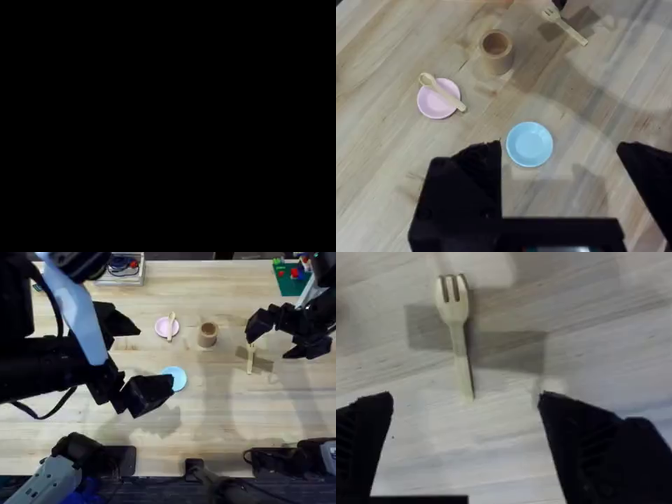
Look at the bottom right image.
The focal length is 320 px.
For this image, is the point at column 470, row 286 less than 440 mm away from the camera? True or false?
true
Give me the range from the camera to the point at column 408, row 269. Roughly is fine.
237 mm
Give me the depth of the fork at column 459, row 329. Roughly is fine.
255 mm
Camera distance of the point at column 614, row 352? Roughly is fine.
263 mm
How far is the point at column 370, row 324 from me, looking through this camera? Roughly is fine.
261 mm
